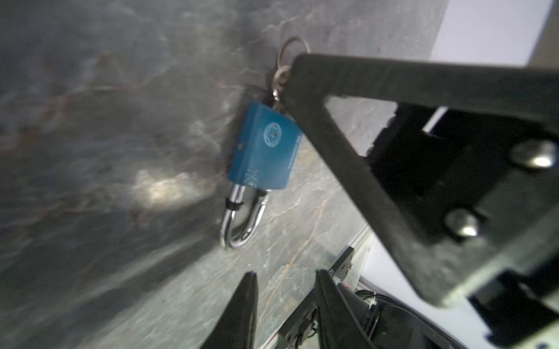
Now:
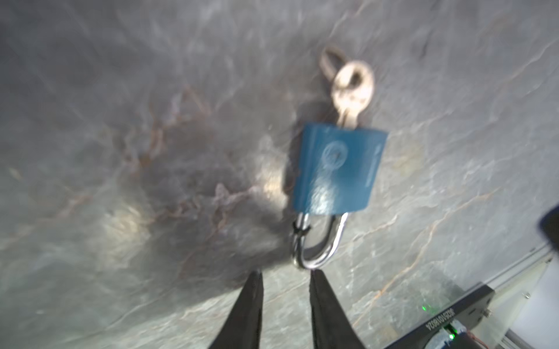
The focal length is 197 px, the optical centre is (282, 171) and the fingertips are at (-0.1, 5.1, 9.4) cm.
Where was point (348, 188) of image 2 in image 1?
[277, 167]
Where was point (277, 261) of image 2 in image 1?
[203, 252]
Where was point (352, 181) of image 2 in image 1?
[280, 162]
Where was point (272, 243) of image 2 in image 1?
[198, 233]
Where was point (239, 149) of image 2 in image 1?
[168, 132]
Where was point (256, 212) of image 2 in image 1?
[183, 201]
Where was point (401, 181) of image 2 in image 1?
[304, 170]
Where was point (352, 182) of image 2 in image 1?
[280, 162]
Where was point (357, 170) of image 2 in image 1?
[284, 152]
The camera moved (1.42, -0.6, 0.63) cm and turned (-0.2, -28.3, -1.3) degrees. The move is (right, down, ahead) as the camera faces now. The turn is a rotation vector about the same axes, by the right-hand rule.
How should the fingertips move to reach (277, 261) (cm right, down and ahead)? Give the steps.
Match in image 1: (203, 252)
Lens distortion: small
Corrected for the turn = (203, 252) rotated by (0.2, 28.3, 1.3) degrees = (303, 245)
Disparity in x = 303 - 277 = 26 px
Pixels from centre = 303 - 282 = 21 px
Depth = (focal length * move right - pixels from centre * move ahead) / disparity = (197 * 1.42 - 21 * 0.63) / 26 = (279.74 - 13.23) / 26 = 266.51 / 26 = 10.3 cm
Right of the camera: about -0.3 cm
Down from the camera: about 4.4 cm
From the fingertips = (right, down, depth) - fingertips = (-0.3, 4.4, 10.3) - (-0.1, 5.1, 9.4) = (-0.2, -0.7, 0.9) cm
Between the fingers? maybe
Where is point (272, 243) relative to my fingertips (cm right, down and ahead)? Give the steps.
Match in image 1: (198, 233)
Lens distortion: small
Corrected for the turn = (198, 233) rotated by (0.2, 28.3, 1.3) degrees = (299, 227)
Disparity in x = 299 - 272 = 27 px
Pixels from centre = 299 - 282 = 17 px
Depth = (focal length * move right - pixels from centre * move ahead) / disparity = (197 * 1.42 - 17 * 0.63) / 27 = (279.74 - 10.71) / 27 = 269.03 / 27 = 10.0 cm
Right of the camera: about -0.5 cm
Down from the camera: about 3.4 cm
From the fingertips = (right, down, depth) - fingertips = (-0.5, 3.4, 10.0) - (-0.1, 5.1, 9.4) = (-0.4, -1.7, 0.6) cm
Between the fingers? maybe
